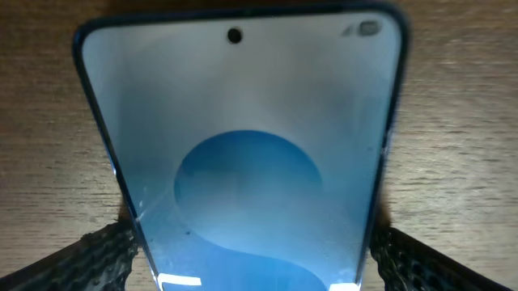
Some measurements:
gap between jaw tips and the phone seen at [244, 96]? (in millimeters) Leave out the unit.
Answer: 55
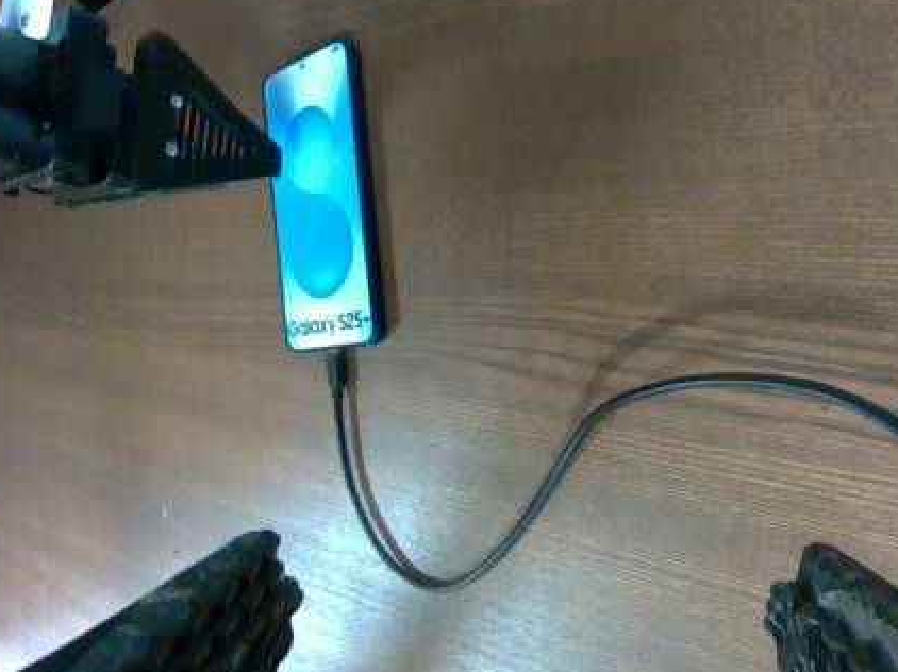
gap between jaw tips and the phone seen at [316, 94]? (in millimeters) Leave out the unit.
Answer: 336
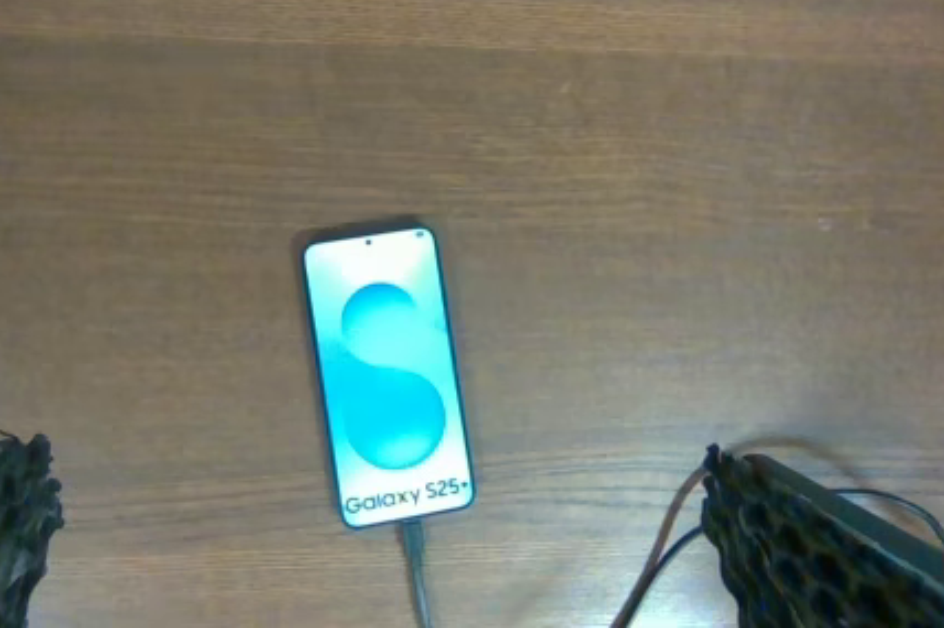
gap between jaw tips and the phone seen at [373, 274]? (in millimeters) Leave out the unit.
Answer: 298
